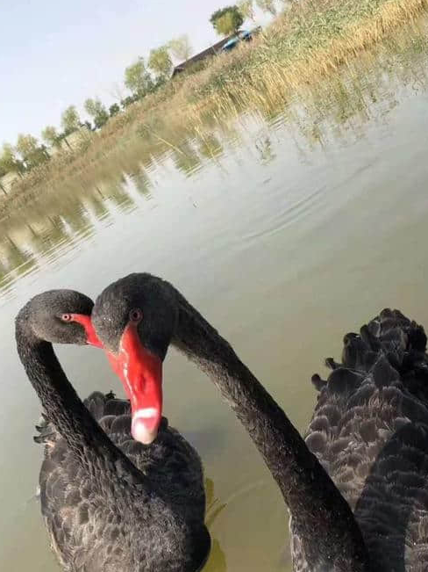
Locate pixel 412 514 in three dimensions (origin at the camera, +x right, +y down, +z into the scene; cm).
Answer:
(79, 90, 237)

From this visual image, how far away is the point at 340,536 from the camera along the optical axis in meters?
2.17

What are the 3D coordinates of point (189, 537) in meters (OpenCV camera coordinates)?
(-0.13, 1.31, 3.15)

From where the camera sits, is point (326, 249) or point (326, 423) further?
point (326, 249)

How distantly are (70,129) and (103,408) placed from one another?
6513 centimetres

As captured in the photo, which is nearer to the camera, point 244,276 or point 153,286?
point 153,286

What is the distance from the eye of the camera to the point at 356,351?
10.4 feet

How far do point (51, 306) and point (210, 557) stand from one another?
1.65m

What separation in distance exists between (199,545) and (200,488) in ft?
1.38

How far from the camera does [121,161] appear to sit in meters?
25.2

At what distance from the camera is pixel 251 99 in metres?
14.9

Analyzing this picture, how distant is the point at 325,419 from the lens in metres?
2.92

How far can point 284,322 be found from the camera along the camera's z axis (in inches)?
201

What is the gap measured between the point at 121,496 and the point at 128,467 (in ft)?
0.51

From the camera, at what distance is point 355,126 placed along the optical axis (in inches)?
344

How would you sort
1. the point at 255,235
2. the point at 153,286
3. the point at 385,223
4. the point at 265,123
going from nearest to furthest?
the point at 153,286 → the point at 385,223 → the point at 255,235 → the point at 265,123

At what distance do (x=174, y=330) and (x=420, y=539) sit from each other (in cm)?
130

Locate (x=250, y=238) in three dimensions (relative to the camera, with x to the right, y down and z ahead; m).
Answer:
(0.43, -0.56, 7.08)

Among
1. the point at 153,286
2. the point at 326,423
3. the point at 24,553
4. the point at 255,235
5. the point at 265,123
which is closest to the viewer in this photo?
the point at 153,286

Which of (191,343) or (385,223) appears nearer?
(191,343)

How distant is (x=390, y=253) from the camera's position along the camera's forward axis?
5129 millimetres

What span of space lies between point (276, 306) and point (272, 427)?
10.9ft

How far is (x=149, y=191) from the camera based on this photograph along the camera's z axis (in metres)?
13.4
